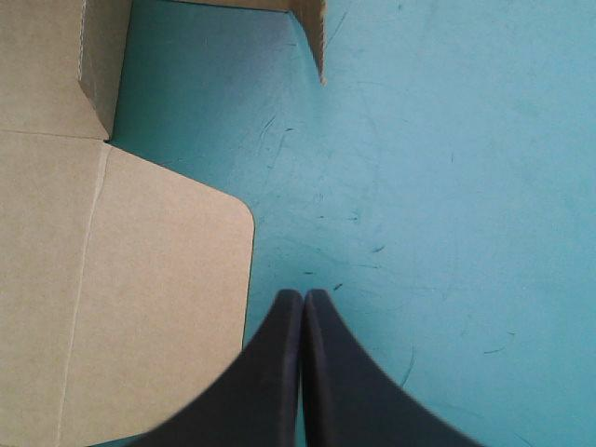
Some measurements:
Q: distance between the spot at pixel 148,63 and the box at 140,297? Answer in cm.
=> Close to 14.3 centimetres.
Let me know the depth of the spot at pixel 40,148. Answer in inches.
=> Maybe 11.0 inches.
